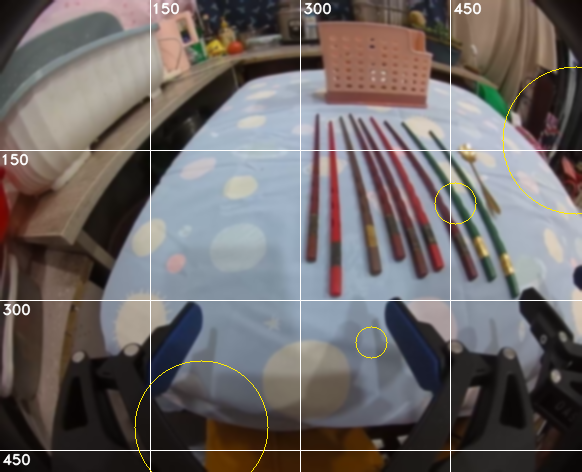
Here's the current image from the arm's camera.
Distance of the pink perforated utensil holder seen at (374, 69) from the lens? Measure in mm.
about 259 millimetres
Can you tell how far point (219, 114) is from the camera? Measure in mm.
about 360 millimetres
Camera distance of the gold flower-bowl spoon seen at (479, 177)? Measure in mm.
about 189 millimetres
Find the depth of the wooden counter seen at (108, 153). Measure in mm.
about 207 millimetres
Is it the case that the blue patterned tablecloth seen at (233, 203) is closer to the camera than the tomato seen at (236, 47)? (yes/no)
yes
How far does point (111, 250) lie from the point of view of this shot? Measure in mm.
about 457 millimetres
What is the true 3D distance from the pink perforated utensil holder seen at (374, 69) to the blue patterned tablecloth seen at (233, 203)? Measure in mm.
about 298 millimetres
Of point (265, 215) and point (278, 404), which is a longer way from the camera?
point (265, 215)
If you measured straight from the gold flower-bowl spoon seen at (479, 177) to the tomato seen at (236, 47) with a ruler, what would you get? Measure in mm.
about 1067 millimetres
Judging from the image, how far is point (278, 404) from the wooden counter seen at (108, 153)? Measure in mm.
about 330 millimetres
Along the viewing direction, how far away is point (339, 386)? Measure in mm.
about 108 millimetres
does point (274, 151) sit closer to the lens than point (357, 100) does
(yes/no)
yes
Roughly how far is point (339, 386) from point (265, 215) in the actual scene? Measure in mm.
about 146 millimetres
